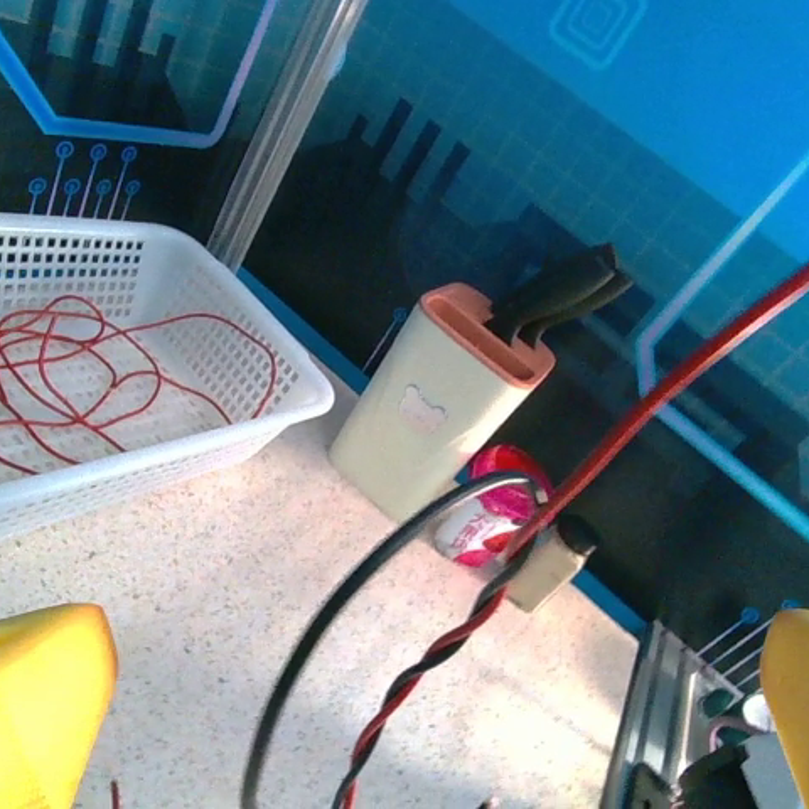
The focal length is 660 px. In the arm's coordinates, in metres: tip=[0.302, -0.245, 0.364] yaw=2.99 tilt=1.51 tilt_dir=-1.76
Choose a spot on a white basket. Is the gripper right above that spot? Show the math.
White basket: pixel (250, 423)
Spot straight below the gripper: below the picture
Offset right in the picture ≈ -0.024 m
Offset up in the picture ≈ 0.349 m
Picture right, in the arm's axes = (cos(yaw), sin(yaw)) = (cos(2.99), sin(2.99)) = (-0.989, 0.151)
Picture up, in the arm's axes = (-sin(yaw), cos(yaw)) = (-0.151, -0.989)
Move = offset right · picture right + offset up · picture up = -0.024 · (-0.989, 0.151) + 0.349 · (-0.151, -0.989) = (-0.029, -0.349) m
New position = tip + move = (0.302, -0.245) + (-0.029, -0.349) = (0.273, -0.594) m
Distance to move = √((-0.029)² + (-0.349)²) = 0.350 m
Lined up (within 0.02 m)? 0.350 ≥ 0.02, so no
